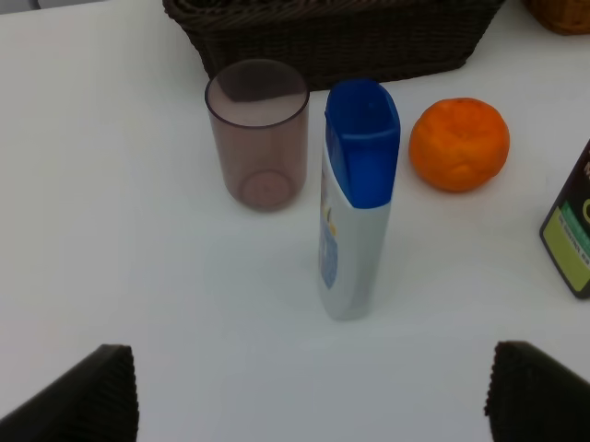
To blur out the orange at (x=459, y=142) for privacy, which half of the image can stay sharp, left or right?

left

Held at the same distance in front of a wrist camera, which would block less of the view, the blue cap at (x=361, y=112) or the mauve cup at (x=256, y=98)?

the blue cap

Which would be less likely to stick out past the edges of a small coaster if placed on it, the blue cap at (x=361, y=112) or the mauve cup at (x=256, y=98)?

the blue cap

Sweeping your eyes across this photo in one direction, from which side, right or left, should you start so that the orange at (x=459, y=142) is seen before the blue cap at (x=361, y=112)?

right

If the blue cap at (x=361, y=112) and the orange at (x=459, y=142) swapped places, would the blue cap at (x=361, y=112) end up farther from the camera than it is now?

yes

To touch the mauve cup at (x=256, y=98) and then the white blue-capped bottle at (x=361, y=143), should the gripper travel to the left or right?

right

